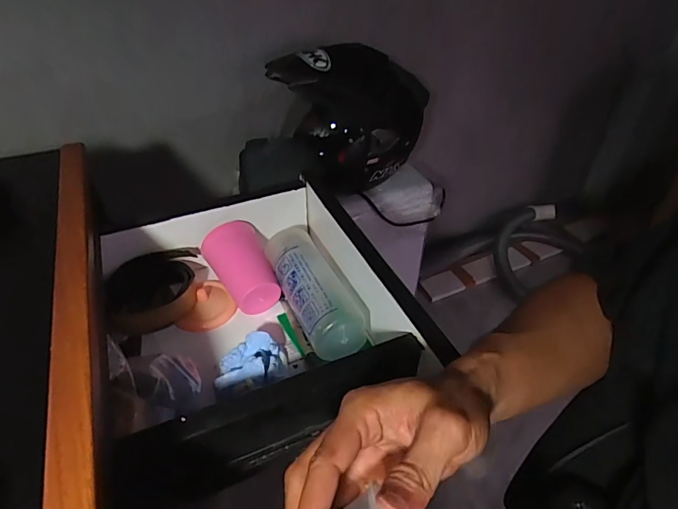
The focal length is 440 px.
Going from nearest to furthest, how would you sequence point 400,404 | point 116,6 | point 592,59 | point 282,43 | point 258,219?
point 400,404, point 258,219, point 116,6, point 282,43, point 592,59

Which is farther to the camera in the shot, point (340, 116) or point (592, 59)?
point (592, 59)

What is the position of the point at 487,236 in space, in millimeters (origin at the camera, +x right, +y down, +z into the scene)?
(516, -63, 1532)

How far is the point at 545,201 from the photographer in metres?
1.61

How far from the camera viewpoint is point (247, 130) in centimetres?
100.8

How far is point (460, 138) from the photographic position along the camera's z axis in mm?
1219

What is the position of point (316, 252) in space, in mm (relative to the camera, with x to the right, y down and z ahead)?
(-27, -3, 525)

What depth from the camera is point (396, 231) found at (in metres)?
1.00

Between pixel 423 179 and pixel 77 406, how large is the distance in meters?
0.86

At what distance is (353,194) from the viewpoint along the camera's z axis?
3.091ft

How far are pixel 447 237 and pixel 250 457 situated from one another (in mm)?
1288

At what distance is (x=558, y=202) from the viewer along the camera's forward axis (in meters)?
1.61

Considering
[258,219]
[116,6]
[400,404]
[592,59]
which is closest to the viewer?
[400,404]

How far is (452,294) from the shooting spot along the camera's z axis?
142.6cm

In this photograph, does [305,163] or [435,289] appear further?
[435,289]

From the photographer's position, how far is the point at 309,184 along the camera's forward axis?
0.57 m

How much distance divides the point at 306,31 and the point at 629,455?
84.6 centimetres

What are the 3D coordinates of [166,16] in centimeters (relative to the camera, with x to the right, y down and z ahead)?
(-30.9, -42.6, 78.9)

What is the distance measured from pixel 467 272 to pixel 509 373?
3.920 feet

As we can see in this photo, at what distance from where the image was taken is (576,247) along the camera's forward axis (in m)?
1.59

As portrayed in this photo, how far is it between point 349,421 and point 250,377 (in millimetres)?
199

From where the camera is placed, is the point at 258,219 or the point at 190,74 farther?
the point at 190,74

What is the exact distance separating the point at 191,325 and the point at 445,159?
3.178ft
